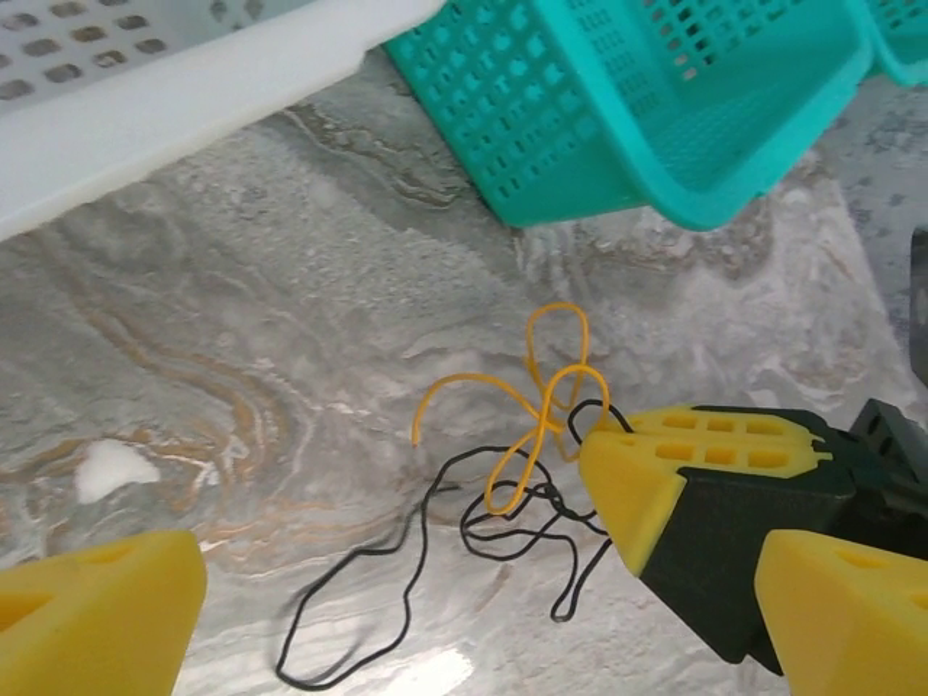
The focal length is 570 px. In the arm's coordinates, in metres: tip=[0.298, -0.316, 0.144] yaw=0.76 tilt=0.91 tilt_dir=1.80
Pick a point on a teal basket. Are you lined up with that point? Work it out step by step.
Teal basket: at (627, 138)
Going straight down, the gripper lands at: (278, 544)
Gap right in the picture ≈ 0.064 m
Gap up in the picture ≈ 0.120 m
Picture right, in the arm's axes = (cos(yaw), sin(yaw)) = (cos(0.76), sin(0.76)) = (0.725, 0.689)
Picture up, in the arm's axes = (-sin(yaw), cos(yaw)) = (-0.689, 0.725)
Move = gap right × picture right + gap up × picture up = 0.064 × (0.725, 0.689) + 0.120 × (-0.689, 0.725) = (-0.036, 0.131) m
Target = tip + move = (0.298, -0.316) + (-0.036, 0.131) = (0.262, -0.185) m
Length of the move = √((-0.036)² + 0.131²) = 0.136 m
Lined up (within 0.02 m)? 0.136 ≥ 0.02, so no
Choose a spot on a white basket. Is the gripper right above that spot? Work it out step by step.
White basket: at (118, 87)
Going straight down, the gripper lands at: (278, 544)
Gap right in the picture ≈ -0.064 m
Gap up in the picture ≈ 0.078 m
Picture right, in the arm's axes = (cos(yaw), sin(yaw)) = (cos(0.76), sin(0.76)) = (0.725, 0.689)
Picture up, in the arm's axes = (-sin(yaw), cos(yaw)) = (-0.689, 0.725)
Move = gap right × picture right + gap up × picture up = -0.064 × (0.725, 0.689) + 0.078 × (-0.689, 0.725) = (-0.100, 0.012) m
Target = tip + move = (0.298, -0.316) + (-0.100, 0.012) = (0.198, -0.304) m
Length of the move = √((-0.100)² + 0.012²) = 0.101 m
Lined up (within 0.02 m)? 0.101 ≥ 0.02, so no
